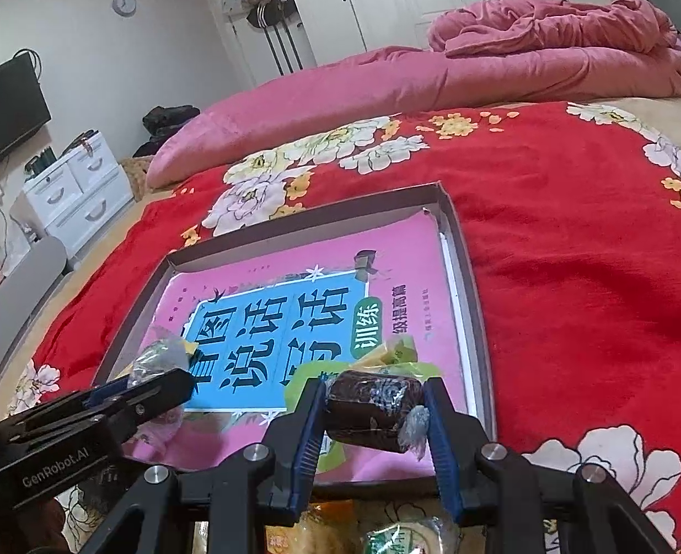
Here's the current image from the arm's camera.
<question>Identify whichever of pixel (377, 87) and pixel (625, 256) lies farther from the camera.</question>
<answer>Pixel (377, 87) is deeper.</answer>
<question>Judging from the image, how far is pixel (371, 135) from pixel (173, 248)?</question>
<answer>roughly 31.7 centimeters</answer>
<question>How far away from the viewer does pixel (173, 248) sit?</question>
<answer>It's roughly 42.5 centimeters from the lens.</answer>
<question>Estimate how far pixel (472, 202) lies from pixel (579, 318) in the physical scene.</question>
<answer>Approximately 13.9 centimeters.</answer>
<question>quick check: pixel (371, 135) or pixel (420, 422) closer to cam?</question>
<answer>Closer: pixel (420, 422)</answer>
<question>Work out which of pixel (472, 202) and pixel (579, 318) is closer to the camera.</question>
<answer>Should be pixel (579, 318).</answer>
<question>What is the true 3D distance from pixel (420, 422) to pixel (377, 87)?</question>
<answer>Around 61.6 centimeters.</answer>
